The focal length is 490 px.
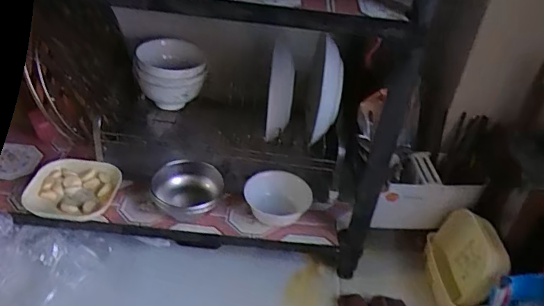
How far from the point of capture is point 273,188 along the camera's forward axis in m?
0.83

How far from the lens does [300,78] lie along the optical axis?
0.95 m

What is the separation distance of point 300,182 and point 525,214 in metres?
0.36

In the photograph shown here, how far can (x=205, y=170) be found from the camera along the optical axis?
0.83 m

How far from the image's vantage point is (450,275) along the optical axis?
793mm

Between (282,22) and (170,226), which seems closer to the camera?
(282,22)

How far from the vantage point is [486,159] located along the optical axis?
0.83 metres

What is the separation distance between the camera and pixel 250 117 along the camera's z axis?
1.08 metres

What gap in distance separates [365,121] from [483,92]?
32.7 centimetres

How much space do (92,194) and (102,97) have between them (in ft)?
0.65

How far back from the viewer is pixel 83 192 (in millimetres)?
801

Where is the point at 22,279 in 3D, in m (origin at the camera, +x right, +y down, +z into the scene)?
(-0.378, 0.191, 0.739)

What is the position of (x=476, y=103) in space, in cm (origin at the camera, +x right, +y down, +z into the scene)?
(43.6, -10.4, 103.7)

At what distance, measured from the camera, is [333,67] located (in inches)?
30.36

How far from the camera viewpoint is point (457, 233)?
0.80 m

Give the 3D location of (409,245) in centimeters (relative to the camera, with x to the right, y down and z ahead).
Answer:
(24.9, 16.7, 88.3)

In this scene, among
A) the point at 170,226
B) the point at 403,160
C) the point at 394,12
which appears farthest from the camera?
the point at 403,160

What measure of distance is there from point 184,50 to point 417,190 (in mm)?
491

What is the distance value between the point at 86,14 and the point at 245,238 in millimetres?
482

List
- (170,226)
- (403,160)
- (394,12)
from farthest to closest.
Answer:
(403,160)
(170,226)
(394,12)

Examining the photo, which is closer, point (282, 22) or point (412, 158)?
point (282, 22)

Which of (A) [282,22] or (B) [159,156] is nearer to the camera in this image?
(A) [282,22]

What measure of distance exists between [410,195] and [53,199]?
574 millimetres
